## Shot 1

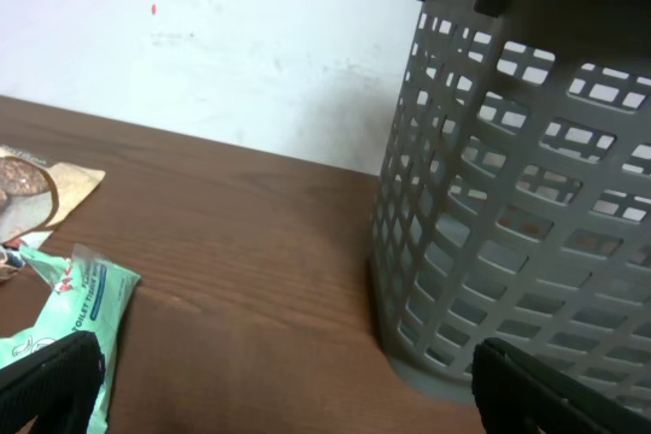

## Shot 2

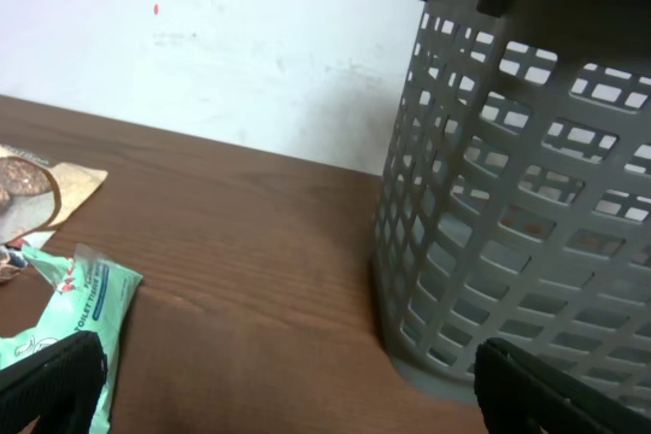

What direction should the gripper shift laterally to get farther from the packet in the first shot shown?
Right.

